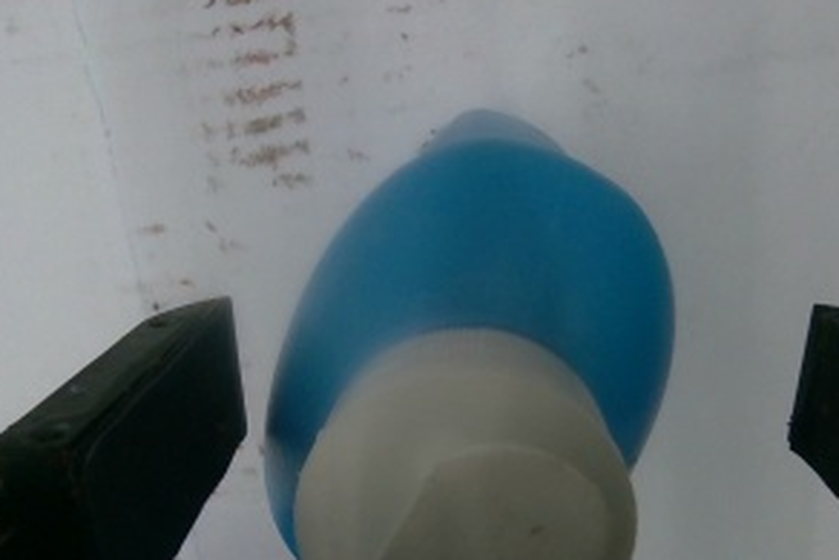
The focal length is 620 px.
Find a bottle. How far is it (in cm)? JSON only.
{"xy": [475, 363], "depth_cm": 6.2}
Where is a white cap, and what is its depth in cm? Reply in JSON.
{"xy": [466, 509], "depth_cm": 5.0}
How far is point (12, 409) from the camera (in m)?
0.262
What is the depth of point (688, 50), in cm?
23.0
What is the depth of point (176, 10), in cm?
22.2
